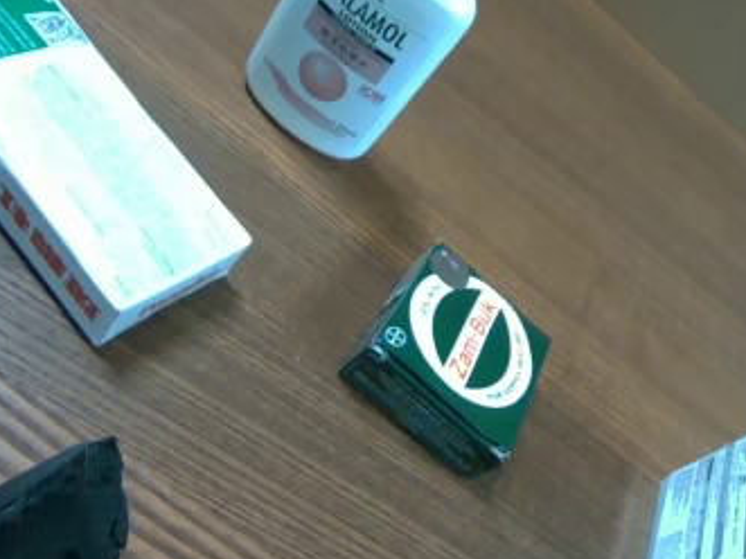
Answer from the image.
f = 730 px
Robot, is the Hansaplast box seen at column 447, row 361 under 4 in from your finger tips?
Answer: Nope
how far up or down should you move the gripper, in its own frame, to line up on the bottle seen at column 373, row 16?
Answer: 0.9 in up
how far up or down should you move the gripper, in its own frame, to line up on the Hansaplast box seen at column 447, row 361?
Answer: 3.3 in down
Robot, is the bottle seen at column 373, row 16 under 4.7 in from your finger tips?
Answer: Nope
